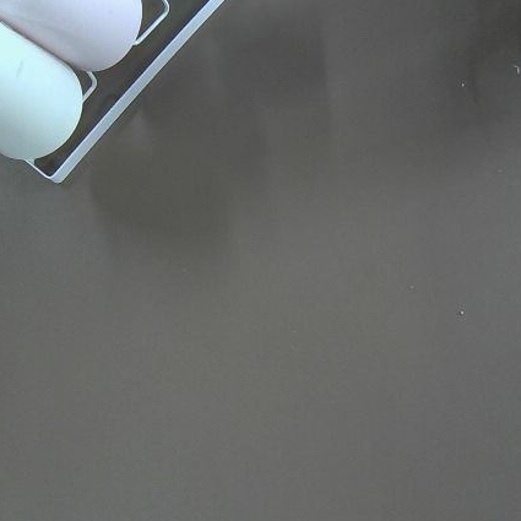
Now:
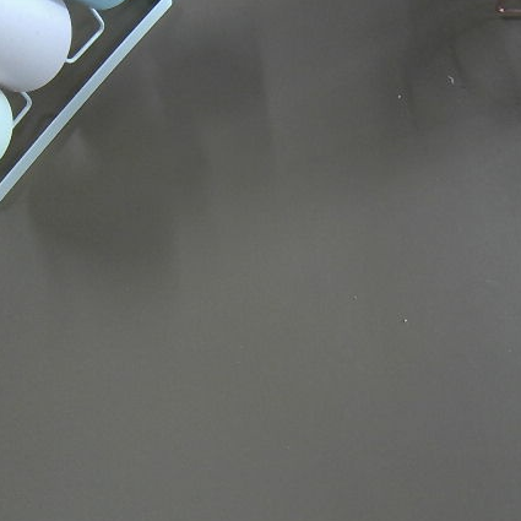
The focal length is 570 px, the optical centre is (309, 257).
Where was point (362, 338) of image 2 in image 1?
[416, 329]
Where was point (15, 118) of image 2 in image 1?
[82, 97]
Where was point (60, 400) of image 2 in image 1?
[116, 375]
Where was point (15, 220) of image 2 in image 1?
[77, 197]
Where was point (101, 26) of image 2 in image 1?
[166, 8]
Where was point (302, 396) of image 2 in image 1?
[353, 384]
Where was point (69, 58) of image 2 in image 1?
[136, 39]
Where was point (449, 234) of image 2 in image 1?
[509, 227]
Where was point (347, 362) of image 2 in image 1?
[400, 352]
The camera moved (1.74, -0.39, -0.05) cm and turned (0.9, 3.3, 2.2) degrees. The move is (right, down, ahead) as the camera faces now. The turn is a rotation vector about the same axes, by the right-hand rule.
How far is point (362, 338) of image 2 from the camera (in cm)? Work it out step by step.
Same point in image 1: (416, 329)
Lens distortion: small
Without the rotation = (416, 329) rotated by (-0.9, -3.3, -2.2) degrees = (385, 334)
Parallax in x = 385 - 362 = 23 px
Pixels from centre = 385 - 309 = 76 px
Depth = (focal length * move right - pixels from centre * move ahead) / parallax = (570 * 1.74 - 76 * (-0.05)) / 23 = (991.8 - (-3.8)) / 23 = 995.6 / 23 = 43.3 cm
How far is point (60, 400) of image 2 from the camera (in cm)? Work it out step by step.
Same point in image 1: (116, 375)
Lens distortion: small
Without the rotation = (116, 375) rotated by (-0.9, -3.3, -2.2) degrees = (83, 395)
Parallax in x = 83 - 60 = 23 px
Pixels from centre = 83 - 309 = -226 px
Depth = (focal length * move right - pixels from centre * move ahead) / parallax = (570 * 1.74 - (-226) * (-0.05)) / 23 = (991.8 - 11.3) / 23 = 980.5 / 23 = 42.6 cm
